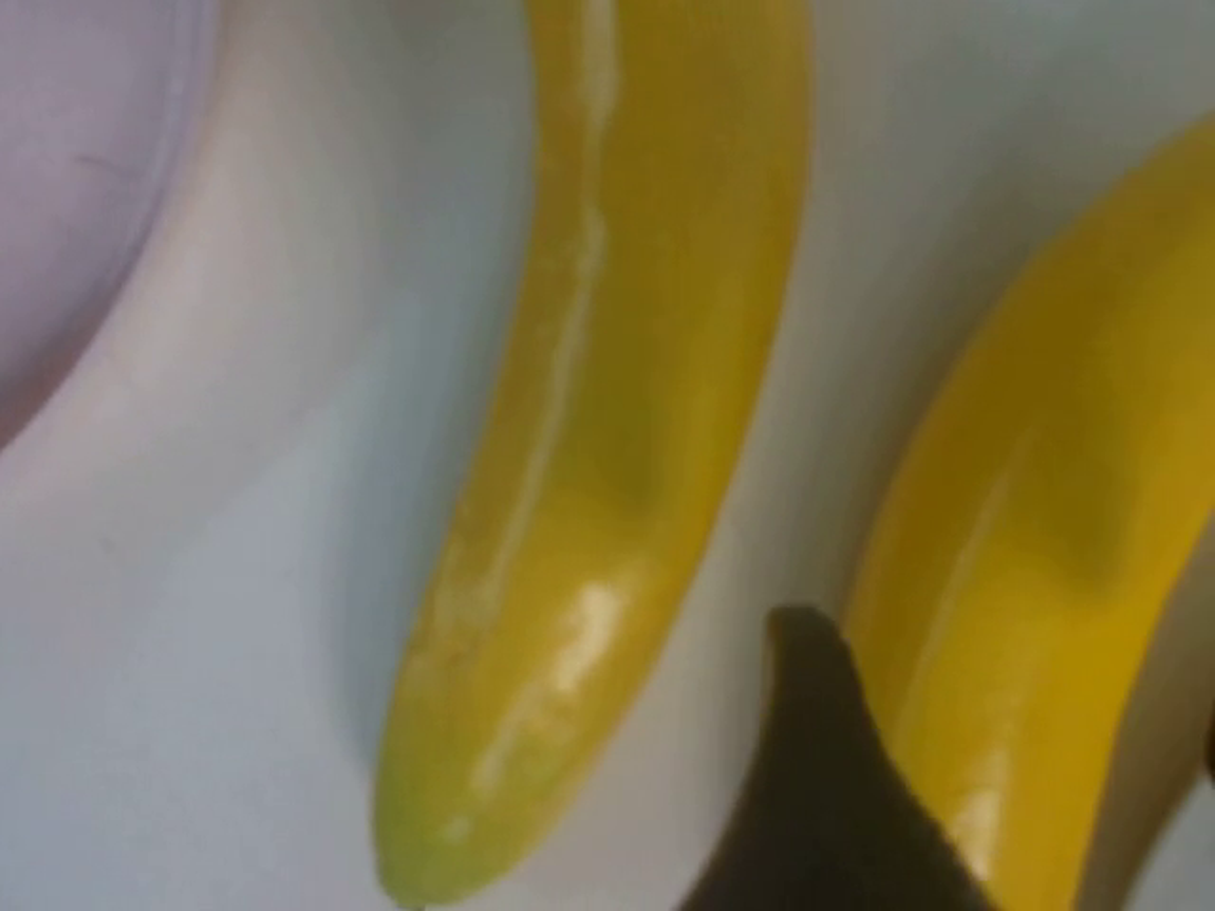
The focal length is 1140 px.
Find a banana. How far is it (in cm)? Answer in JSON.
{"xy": [672, 103], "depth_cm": 15.4}
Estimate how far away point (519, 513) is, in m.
0.164
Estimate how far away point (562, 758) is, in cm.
17.1
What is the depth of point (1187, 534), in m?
0.157
